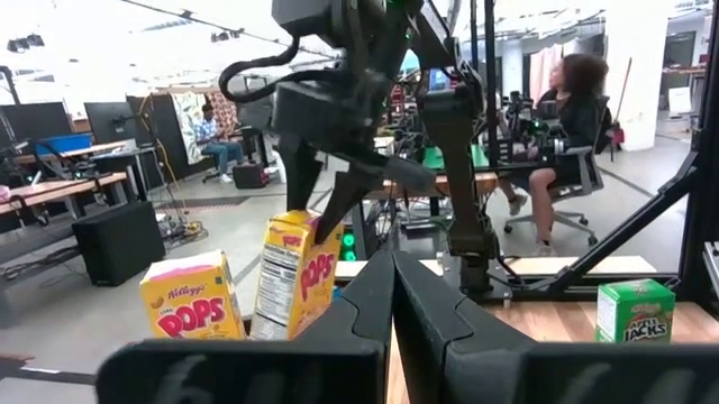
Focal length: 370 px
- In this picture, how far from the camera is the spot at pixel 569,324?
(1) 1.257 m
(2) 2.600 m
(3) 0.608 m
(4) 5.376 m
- (3) 0.608 m
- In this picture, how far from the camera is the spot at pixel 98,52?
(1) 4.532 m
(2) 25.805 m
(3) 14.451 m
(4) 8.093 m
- (1) 4.532 m
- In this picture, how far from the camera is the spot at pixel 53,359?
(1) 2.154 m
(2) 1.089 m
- (1) 2.154 m
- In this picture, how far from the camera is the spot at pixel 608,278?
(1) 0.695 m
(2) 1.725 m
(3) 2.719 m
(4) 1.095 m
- (1) 0.695 m
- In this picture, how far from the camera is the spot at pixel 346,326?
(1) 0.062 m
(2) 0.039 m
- (1) 0.062 m
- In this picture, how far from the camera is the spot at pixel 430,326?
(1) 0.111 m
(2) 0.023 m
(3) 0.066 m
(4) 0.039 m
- (3) 0.066 m
